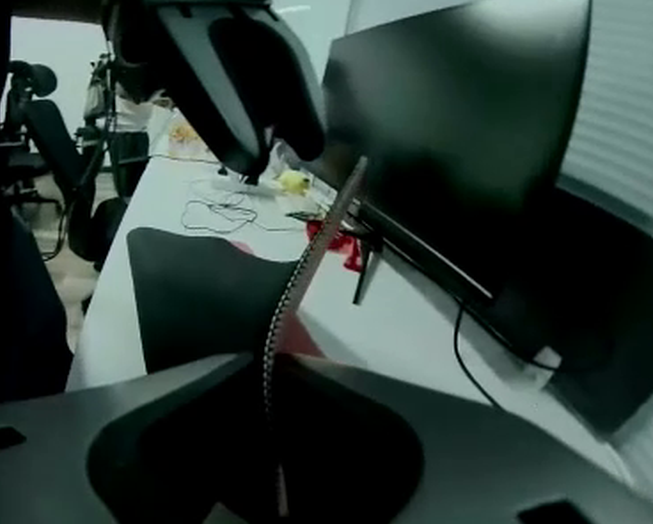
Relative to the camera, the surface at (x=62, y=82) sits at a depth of 157.4 cm.
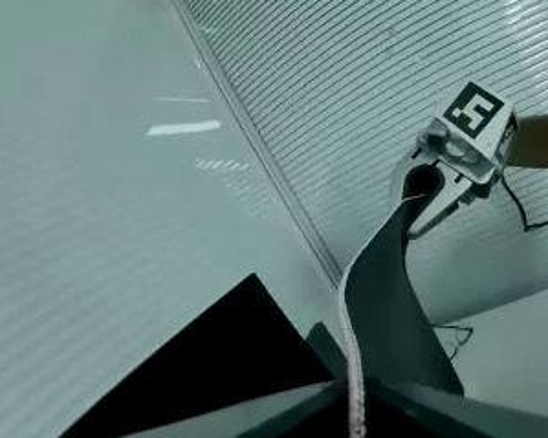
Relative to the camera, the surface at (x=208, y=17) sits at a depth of 85.0 cm.
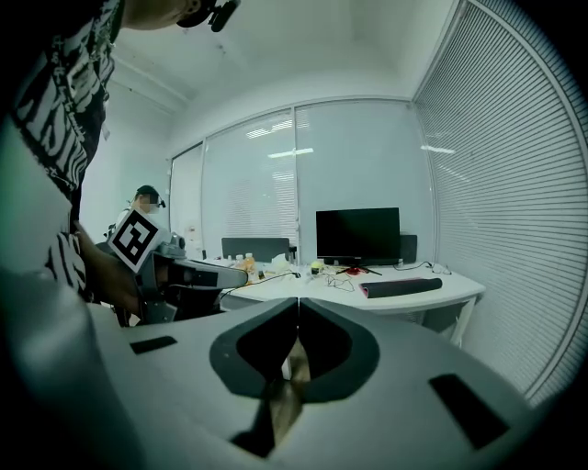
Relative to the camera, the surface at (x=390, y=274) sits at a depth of 85.0 cm.
